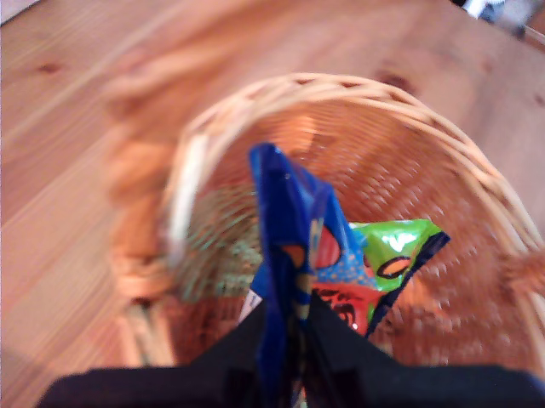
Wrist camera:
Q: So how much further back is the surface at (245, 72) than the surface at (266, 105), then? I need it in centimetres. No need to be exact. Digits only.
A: 16
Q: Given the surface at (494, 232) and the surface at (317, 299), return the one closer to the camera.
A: surface at (317, 299)
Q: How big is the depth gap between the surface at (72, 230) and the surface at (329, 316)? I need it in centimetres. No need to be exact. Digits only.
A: 16
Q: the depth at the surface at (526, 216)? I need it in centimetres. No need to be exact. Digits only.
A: 18
